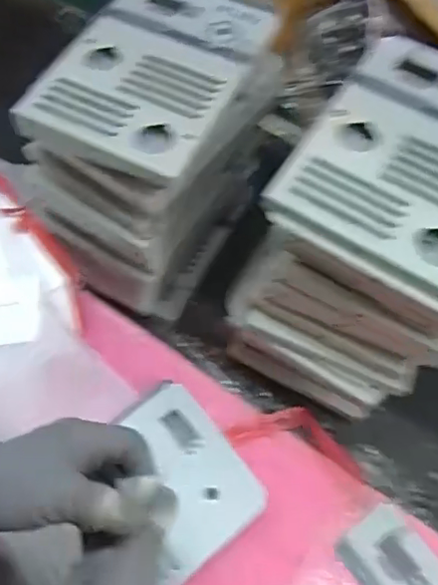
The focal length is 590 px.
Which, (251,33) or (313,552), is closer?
(251,33)

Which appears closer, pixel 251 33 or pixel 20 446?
pixel 20 446

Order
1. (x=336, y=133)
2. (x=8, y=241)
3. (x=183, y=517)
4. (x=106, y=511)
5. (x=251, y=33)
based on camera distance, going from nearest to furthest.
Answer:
(x=106, y=511) → (x=336, y=133) → (x=251, y=33) → (x=183, y=517) → (x=8, y=241)

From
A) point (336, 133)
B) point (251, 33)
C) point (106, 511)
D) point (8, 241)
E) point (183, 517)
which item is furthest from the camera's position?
point (8, 241)

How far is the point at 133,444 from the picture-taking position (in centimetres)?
43.2

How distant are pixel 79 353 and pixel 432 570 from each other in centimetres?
40.1

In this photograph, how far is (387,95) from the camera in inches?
18.80

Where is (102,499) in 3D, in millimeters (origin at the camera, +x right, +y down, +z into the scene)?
(-76, 130, 395)

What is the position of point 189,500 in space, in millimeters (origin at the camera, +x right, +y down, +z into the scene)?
(-30, 195, 597)

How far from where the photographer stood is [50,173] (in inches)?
22.22

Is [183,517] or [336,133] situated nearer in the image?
[336,133]

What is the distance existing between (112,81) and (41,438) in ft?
0.962

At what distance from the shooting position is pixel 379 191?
0.422 metres

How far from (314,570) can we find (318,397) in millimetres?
159

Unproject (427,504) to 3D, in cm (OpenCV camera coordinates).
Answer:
(20.9, 20.9, 64.2)

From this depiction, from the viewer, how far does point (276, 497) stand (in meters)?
0.626

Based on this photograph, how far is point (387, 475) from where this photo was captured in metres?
0.648

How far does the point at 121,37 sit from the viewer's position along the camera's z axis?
1.692 feet

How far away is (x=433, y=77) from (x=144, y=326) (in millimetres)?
403

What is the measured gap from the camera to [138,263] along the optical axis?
576 millimetres

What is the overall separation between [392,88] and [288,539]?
43.4cm

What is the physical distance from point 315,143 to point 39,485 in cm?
30.7

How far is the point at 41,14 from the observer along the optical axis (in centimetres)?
98.9
